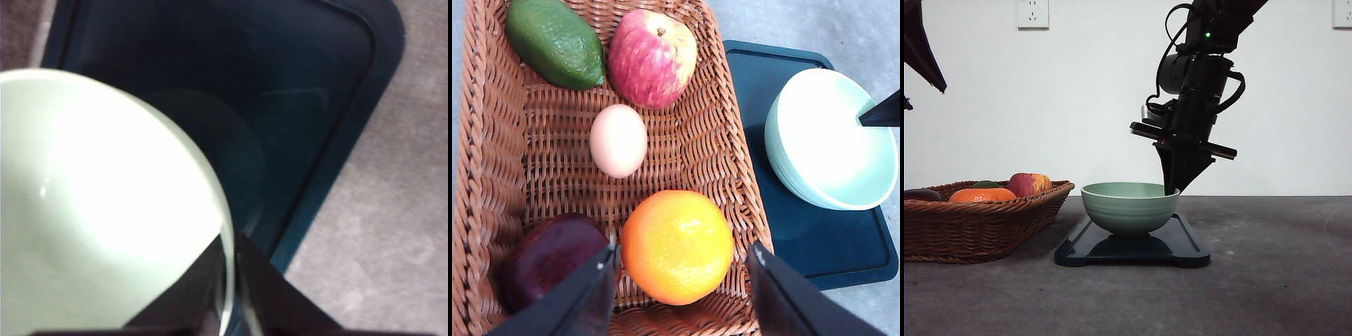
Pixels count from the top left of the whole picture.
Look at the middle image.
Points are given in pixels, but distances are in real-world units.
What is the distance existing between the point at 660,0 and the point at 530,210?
0.211 meters

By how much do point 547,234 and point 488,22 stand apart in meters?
0.158

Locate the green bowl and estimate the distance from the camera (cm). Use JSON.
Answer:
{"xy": [832, 141], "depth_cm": 39.1}

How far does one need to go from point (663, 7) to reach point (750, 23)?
152mm

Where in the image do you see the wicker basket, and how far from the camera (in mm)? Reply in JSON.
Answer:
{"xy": [489, 133], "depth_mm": 241}

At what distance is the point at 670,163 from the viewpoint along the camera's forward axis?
32.6cm

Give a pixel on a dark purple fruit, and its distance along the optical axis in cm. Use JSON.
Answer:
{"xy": [550, 256], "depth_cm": 20.9}

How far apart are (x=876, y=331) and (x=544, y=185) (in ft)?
0.828

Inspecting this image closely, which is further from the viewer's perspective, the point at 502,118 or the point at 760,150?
the point at 760,150

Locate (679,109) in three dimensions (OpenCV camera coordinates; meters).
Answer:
(0.003, -0.055, 0.343)

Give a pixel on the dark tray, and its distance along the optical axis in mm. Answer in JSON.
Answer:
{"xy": [824, 248], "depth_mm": 354}

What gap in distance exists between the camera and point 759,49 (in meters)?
0.425

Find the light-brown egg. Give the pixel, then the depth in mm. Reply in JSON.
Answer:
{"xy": [618, 141], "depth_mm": 271}

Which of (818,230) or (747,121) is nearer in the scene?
(818,230)

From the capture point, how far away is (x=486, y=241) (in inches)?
8.53

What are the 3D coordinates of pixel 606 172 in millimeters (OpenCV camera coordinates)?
(-52, 3, 277)

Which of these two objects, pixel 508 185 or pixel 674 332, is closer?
pixel 674 332

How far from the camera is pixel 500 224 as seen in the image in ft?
0.773

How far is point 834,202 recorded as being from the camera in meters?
0.308

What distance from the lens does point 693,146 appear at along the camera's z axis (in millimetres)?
323

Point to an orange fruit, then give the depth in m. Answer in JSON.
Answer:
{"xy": [677, 247], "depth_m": 0.235}

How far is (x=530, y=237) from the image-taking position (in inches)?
8.60

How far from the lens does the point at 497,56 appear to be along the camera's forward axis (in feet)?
0.897
